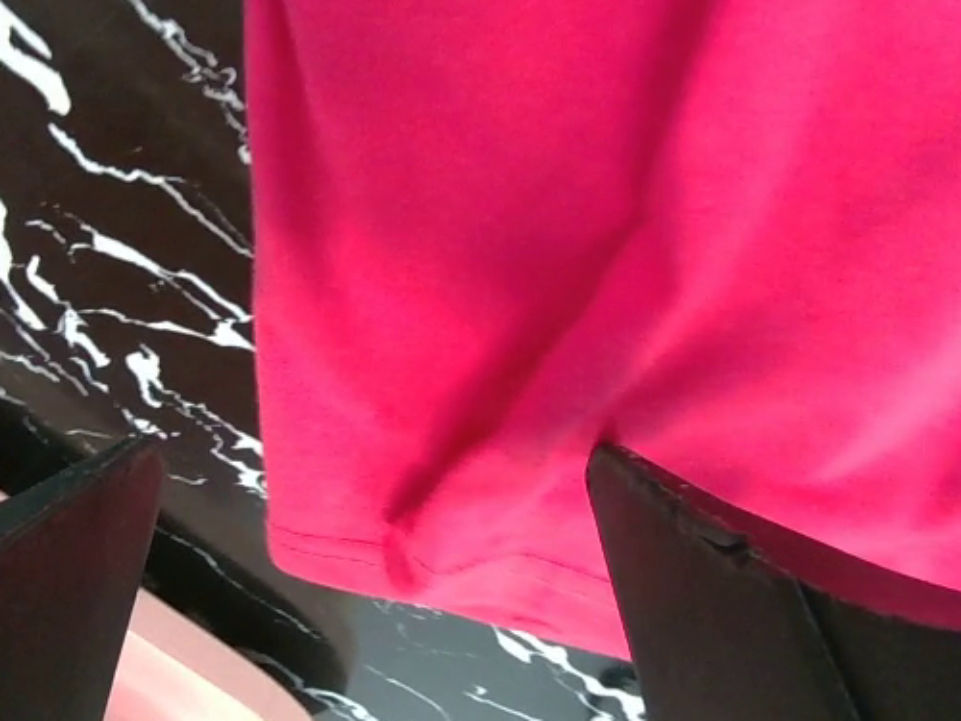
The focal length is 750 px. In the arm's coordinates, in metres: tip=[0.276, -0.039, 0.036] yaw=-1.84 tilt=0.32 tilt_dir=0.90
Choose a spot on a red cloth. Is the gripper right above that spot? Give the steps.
Red cloth: at (627, 166)
Going straight down, the gripper lands at: (398, 403)
Gap right in the image: about 0.034 m
Gap up in the image: about 0.059 m
Image right, in the arm's axes = (cos(yaw), sin(yaw)) = (cos(-1.84), sin(-1.84)) = (-0.266, -0.964)
Image up, in the arm's axes = (-sin(yaw), cos(yaw)) = (0.964, -0.266)
Move = gap right * image right + gap up * image up = 0.034 * (-0.266, -0.964) + 0.059 * (0.964, -0.266) = (0.048, -0.048) m
Target = tip + move = (0.276, -0.039) + (0.048, -0.048) = (0.324, -0.087) m
Distance to move = sqrt(0.048^2 + (-0.048)^2) = 0.068 m
Lined up (within 0.02 m)? 0.068 >= 0.02, so no
